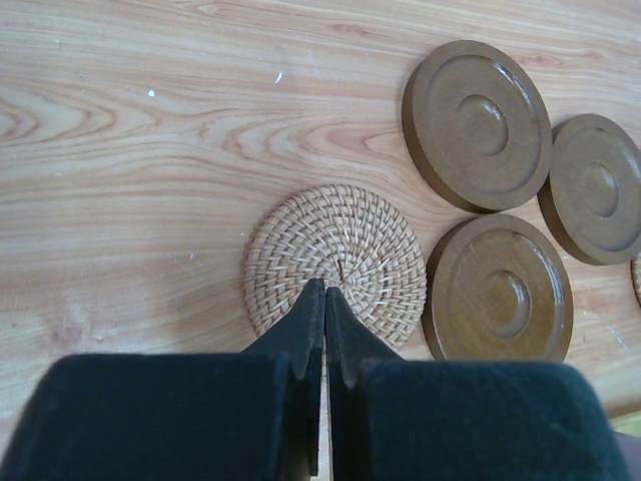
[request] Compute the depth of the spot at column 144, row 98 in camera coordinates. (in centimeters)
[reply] 17.9 cm
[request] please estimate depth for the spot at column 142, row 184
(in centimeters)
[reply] 17.5 cm
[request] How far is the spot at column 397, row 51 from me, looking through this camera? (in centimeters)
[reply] 23.6 cm
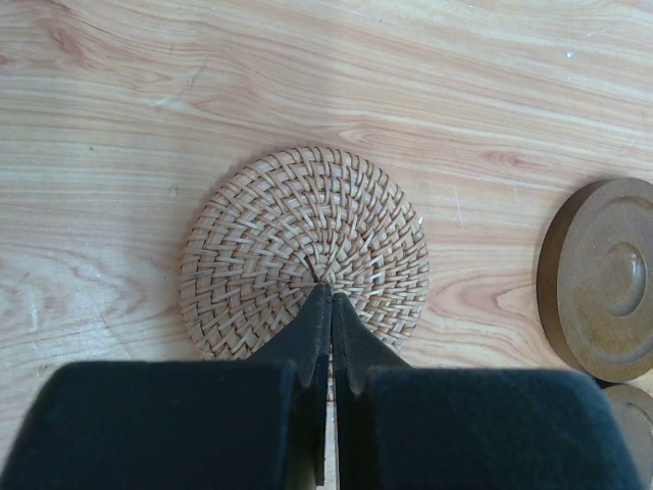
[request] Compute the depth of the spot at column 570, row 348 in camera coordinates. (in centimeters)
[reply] 19.6 cm
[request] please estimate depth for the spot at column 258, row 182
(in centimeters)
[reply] 14.0 cm
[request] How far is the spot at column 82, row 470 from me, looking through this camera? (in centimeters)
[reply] 2.8 cm
